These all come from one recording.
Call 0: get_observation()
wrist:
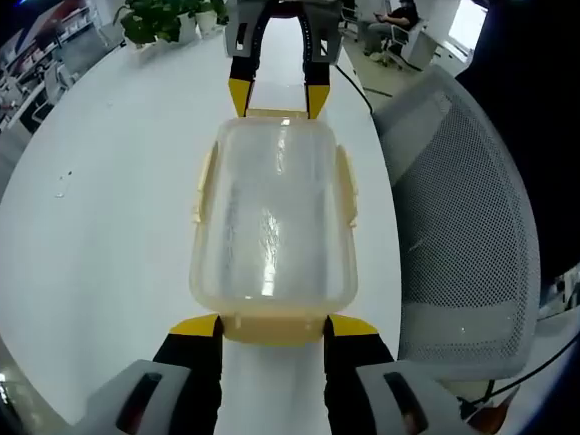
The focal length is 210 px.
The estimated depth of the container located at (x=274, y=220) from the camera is 202 millimetres.
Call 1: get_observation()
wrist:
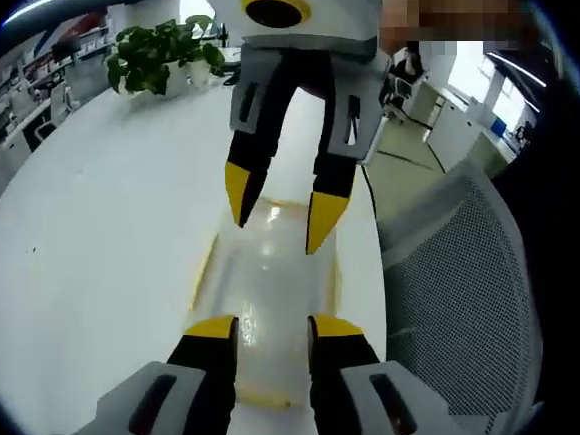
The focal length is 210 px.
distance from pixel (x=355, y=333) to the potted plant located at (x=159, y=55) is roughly 658 millimetres
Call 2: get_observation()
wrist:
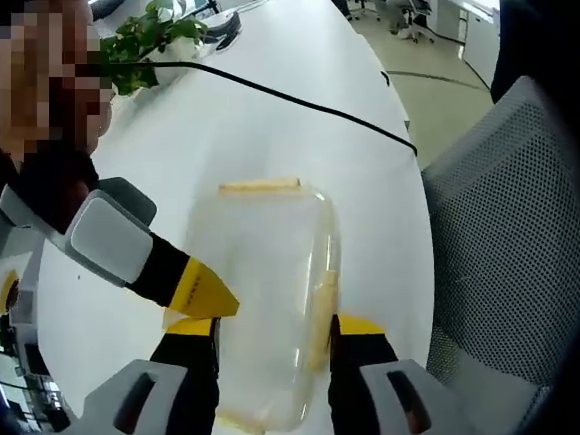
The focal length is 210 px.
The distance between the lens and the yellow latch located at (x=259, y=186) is 228 millimetres.
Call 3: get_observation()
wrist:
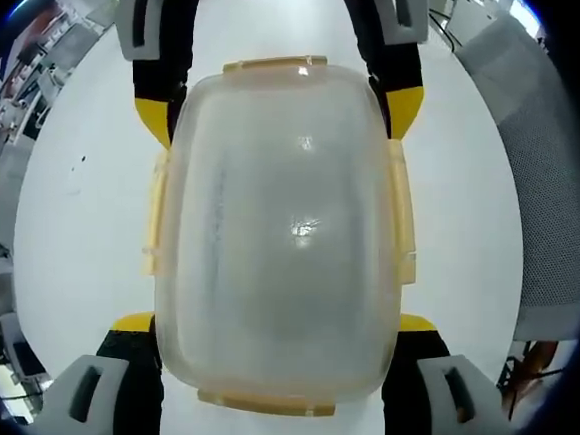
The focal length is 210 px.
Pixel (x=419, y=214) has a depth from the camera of 143 millimetres.
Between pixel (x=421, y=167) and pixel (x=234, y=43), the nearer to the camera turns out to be pixel (x=421, y=167).
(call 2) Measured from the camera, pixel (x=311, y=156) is 231 millimetres away.
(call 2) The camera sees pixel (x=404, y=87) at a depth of 1361 millimetres.
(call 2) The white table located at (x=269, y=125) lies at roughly 266 millimetres from the camera.
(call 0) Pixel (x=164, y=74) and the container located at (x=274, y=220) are 511 millimetres apart.
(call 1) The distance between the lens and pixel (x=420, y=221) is 252 millimetres.
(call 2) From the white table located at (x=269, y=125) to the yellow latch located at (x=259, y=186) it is 98 millimetres.
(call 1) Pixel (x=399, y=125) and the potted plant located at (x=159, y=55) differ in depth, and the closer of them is the potted plant located at (x=159, y=55).
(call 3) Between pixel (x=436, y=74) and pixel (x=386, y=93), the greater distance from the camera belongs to pixel (x=436, y=74).
